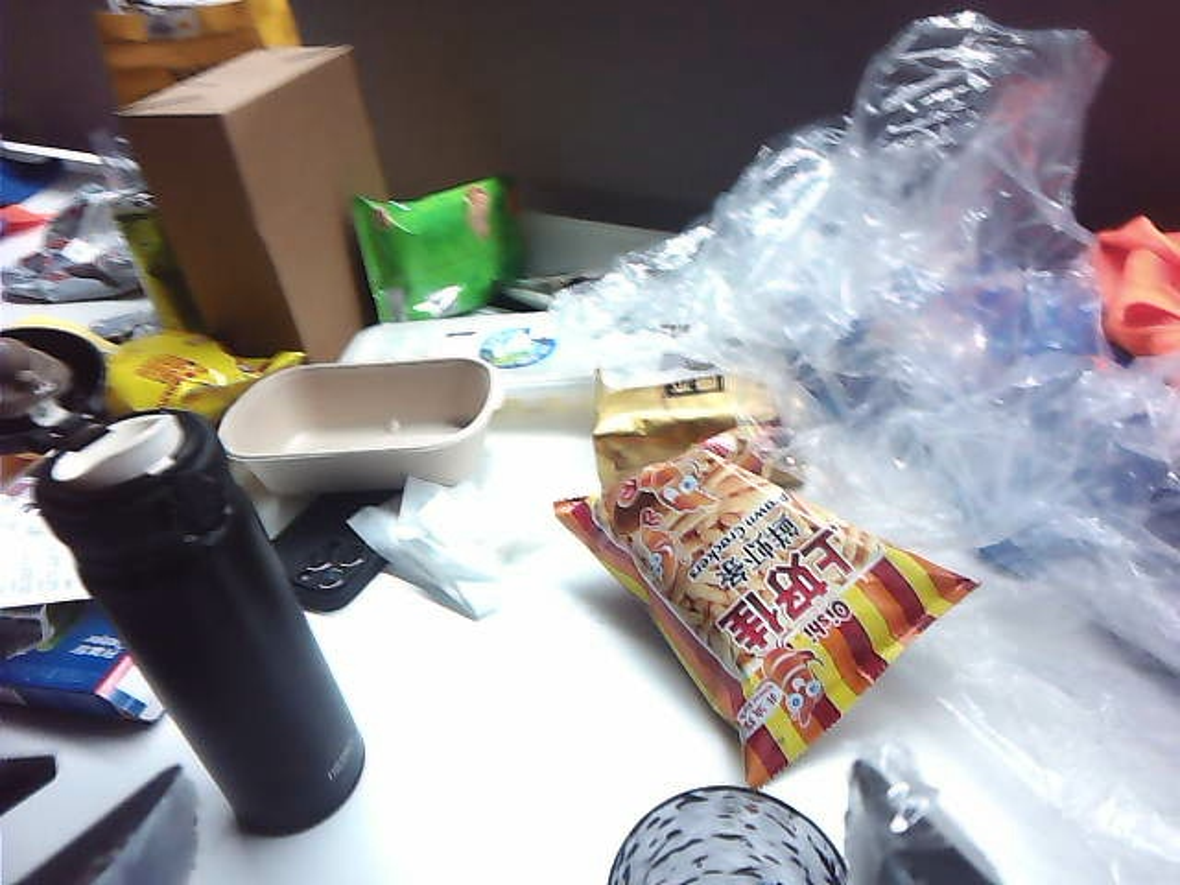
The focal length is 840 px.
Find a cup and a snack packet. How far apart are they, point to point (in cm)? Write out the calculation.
Cup: at (714, 834), depth ≈ 29.9 cm
Snack packet: at (780, 603), depth ≈ 39.8 cm
Difference in the image plane ≈ 7.7 cm
Depth difference = 39.8 − 29.9 = 9.9 cm
Distance = √(difference in the image plane² + depth difference²) = √(7.7² + 9.9²) = 12.5 cm
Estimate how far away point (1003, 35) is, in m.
0.407
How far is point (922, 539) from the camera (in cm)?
42.1
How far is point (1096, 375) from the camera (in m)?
0.330
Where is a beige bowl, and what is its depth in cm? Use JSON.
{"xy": [329, 424], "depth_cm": 63.8}
